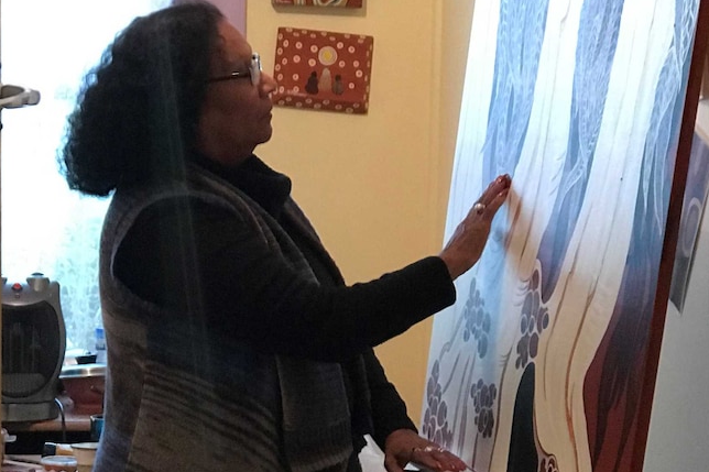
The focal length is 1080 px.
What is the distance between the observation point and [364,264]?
2.81 meters

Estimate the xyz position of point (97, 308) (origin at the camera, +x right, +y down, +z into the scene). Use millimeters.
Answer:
(-643, 182, 2697)

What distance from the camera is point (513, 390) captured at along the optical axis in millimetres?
1413

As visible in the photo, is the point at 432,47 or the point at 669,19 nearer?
the point at 669,19

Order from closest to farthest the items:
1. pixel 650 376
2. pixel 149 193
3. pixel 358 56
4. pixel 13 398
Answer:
pixel 650 376
pixel 149 193
pixel 13 398
pixel 358 56

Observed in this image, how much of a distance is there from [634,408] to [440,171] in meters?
1.67

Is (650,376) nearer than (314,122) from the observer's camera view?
Yes

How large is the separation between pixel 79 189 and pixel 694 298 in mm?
832

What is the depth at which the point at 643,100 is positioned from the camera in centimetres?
117

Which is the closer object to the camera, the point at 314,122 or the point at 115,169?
the point at 115,169

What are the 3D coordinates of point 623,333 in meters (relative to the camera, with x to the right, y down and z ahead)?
(0.29, 0.10, 1.17)

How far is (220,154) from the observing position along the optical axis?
56.9 inches

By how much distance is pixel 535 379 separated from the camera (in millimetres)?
1357

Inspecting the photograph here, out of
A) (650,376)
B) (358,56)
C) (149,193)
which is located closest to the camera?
(650,376)

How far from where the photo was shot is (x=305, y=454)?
1380 mm

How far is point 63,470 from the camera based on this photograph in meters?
1.94

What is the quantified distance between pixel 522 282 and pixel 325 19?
1486mm

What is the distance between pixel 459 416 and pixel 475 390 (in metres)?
0.06

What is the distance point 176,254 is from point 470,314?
0.47 metres

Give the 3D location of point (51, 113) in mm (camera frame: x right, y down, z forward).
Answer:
(-750, -302, 2652)

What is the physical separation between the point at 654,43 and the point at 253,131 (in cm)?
54

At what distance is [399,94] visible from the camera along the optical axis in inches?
110

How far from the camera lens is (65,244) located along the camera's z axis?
105 inches
